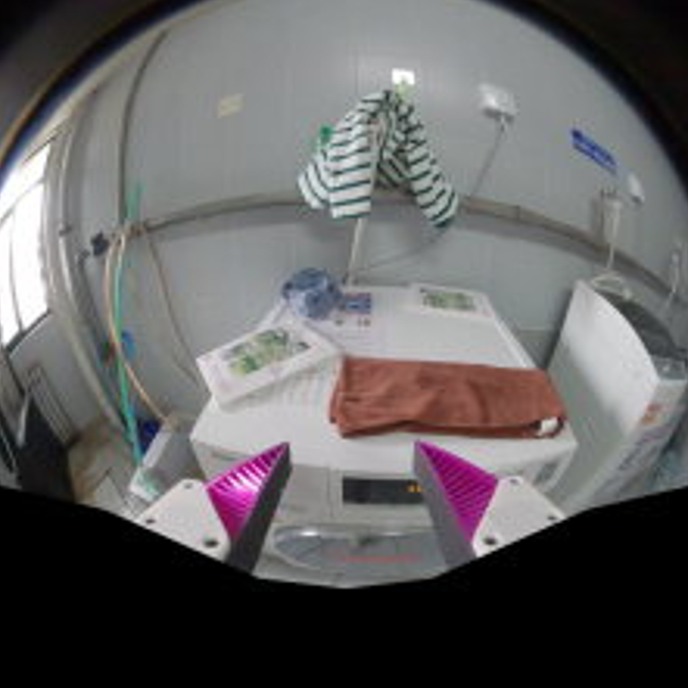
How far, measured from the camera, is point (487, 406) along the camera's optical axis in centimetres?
35.2

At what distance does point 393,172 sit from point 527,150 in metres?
0.475

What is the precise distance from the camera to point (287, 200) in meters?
0.638

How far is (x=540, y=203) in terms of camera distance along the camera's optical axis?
23.23 inches

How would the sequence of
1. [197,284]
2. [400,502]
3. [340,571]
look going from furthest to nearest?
[197,284]
[340,571]
[400,502]

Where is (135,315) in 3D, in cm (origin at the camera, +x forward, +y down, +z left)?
(100.3, -13.1, 99.2)

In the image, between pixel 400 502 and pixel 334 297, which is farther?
pixel 334 297

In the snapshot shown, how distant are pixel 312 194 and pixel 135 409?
176.6 cm

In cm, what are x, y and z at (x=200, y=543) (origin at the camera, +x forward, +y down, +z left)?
(5.6, 6.1, 4.4)

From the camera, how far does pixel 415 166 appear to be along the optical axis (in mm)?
476

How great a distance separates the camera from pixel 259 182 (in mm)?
689

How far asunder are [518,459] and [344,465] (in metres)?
0.228

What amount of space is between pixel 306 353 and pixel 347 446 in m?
0.211

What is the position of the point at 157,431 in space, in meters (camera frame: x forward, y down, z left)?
(1.375, 0.562, 1.202)

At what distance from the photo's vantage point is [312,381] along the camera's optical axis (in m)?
0.438

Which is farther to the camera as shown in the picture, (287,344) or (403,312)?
(403,312)

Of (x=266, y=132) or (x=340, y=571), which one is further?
(x=266, y=132)

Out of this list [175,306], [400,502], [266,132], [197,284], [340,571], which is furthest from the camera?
[175,306]

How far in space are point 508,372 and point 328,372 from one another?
317 millimetres

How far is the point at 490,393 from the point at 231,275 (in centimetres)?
83.6

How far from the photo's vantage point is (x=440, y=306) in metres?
0.652

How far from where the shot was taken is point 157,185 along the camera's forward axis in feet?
2.257

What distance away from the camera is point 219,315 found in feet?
3.097
